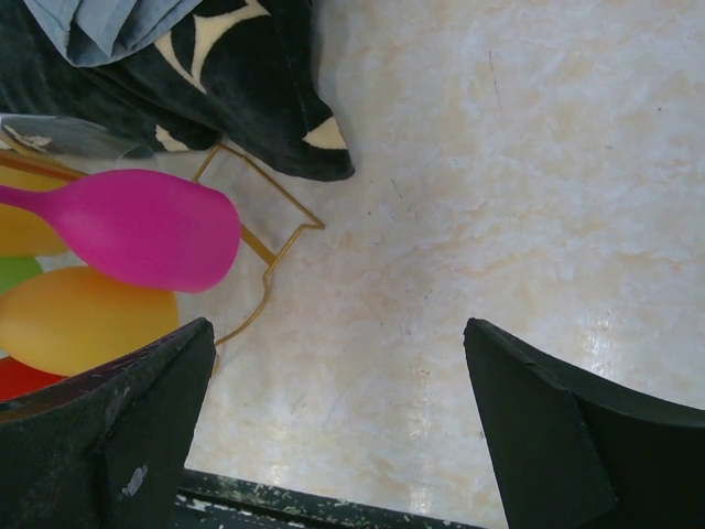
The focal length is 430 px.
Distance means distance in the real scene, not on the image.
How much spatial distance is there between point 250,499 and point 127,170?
1.324 ft

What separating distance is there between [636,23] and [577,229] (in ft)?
0.654

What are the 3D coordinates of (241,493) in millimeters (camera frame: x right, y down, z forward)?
(-130, 264, 503)

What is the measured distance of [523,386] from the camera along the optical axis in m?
0.101

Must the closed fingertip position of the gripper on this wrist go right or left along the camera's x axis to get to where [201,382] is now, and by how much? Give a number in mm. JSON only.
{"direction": "left", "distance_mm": 44}

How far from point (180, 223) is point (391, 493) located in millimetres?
338

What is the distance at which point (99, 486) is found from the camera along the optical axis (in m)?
0.079

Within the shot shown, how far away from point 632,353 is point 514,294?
0.359 feet

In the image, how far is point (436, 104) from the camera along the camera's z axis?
45.5 centimetres

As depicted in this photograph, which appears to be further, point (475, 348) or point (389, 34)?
point (389, 34)

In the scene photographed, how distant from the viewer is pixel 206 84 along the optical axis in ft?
1.370

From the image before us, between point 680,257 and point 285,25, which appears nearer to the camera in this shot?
point 680,257

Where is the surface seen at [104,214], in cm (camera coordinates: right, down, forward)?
(-14.2, -3.1, 24.5)

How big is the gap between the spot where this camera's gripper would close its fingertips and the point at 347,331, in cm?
32.1

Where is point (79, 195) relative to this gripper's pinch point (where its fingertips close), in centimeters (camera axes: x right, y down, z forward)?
(-15.0, -6.1, 9.2)

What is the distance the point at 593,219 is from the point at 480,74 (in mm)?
185

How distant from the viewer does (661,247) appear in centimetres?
37.4

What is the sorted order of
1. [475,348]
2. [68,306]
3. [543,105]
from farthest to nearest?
[543,105] → [68,306] → [475,348]

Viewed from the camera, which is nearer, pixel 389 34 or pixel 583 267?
pixel 583 267

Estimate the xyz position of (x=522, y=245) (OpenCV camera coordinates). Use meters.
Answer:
(0.164, -0.022, 0.413)

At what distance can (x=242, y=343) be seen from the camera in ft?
1.672

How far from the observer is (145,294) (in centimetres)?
30.5

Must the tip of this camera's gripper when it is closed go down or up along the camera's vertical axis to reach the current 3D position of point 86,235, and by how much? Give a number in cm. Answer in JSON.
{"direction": "up", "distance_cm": 3.9}

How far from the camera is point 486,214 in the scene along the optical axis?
42.8 cm

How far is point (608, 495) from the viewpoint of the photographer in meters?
0.070

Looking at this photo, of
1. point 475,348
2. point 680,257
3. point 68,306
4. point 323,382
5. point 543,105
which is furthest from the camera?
point 323,382

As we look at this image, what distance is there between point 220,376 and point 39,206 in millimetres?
331
